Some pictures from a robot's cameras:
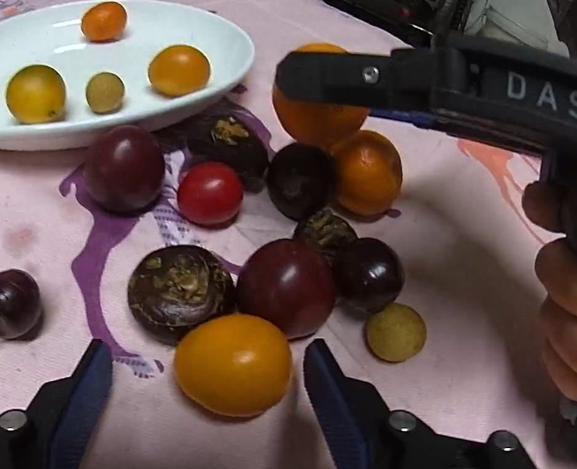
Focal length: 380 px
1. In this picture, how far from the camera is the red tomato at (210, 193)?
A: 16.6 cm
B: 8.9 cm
A
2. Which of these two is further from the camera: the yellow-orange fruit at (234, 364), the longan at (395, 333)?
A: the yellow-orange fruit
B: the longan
B
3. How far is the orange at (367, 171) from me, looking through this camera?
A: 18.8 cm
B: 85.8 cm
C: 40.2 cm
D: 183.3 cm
A
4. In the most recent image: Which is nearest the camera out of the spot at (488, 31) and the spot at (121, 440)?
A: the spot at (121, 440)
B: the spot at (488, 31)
A
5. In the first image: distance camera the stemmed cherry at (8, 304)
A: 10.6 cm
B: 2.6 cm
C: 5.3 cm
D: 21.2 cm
A
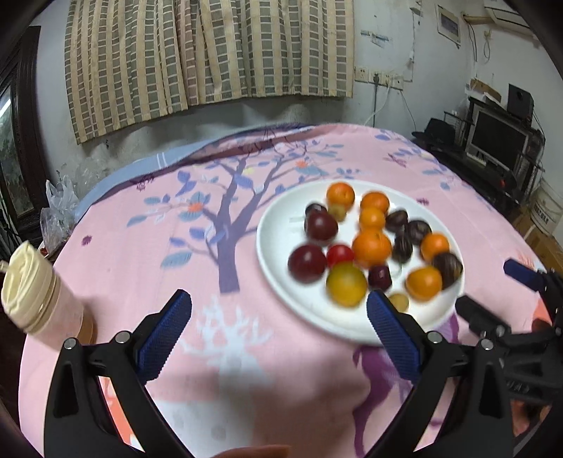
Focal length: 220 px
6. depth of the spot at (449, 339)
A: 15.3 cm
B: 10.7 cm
A
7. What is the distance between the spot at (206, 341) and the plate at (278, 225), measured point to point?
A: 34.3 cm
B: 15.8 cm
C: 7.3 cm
B
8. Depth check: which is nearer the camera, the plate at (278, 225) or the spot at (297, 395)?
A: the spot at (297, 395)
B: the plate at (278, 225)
A
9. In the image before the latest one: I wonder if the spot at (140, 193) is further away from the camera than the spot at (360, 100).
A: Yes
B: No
A
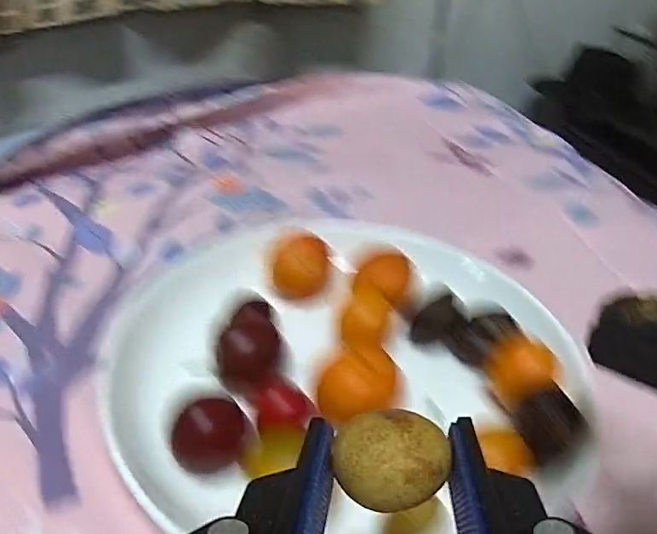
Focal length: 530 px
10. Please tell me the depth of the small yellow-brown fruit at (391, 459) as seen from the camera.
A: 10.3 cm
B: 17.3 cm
A
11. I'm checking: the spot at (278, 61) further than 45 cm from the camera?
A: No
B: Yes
B
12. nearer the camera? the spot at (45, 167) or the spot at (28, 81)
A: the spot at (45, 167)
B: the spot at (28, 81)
A
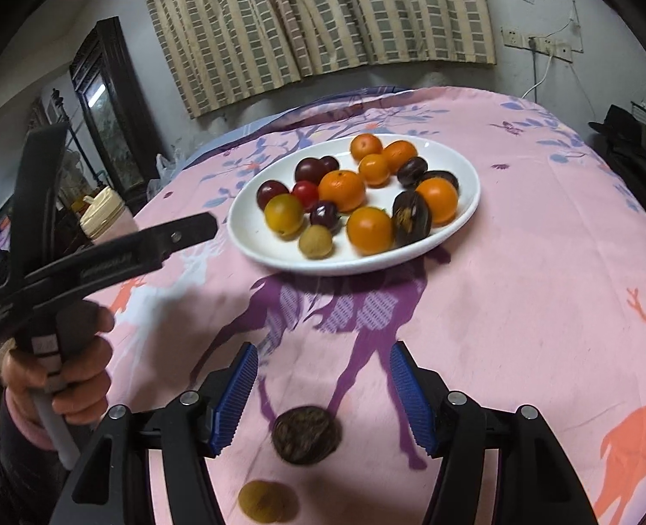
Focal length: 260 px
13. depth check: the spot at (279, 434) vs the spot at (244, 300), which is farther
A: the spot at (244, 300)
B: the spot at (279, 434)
A
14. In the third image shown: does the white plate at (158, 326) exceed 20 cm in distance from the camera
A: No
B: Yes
B
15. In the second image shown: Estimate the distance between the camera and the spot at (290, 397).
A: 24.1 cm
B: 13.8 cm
B
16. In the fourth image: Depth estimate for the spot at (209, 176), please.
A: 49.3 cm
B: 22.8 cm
A
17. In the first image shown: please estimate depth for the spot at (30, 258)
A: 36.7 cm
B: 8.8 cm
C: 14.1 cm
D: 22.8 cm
C
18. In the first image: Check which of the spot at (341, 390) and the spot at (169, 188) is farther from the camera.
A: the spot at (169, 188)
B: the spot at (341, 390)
A
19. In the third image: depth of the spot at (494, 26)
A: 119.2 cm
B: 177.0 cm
A
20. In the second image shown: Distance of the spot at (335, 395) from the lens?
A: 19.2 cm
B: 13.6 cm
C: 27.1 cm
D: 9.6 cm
B
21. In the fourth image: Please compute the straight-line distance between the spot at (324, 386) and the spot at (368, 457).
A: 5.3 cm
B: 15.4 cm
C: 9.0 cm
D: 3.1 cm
A
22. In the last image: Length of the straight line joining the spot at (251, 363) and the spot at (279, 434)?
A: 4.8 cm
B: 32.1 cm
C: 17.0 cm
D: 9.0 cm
A
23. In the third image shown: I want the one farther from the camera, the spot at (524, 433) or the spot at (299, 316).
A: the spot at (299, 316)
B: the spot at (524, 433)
A
